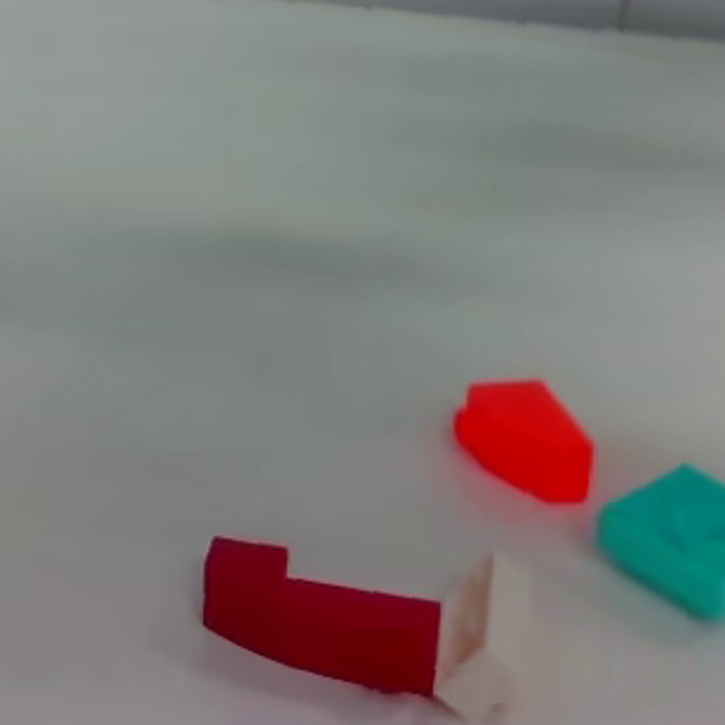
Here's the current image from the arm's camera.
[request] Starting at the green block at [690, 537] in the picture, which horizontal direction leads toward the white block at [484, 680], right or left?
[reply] left
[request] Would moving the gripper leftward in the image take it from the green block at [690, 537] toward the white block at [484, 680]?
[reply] yes
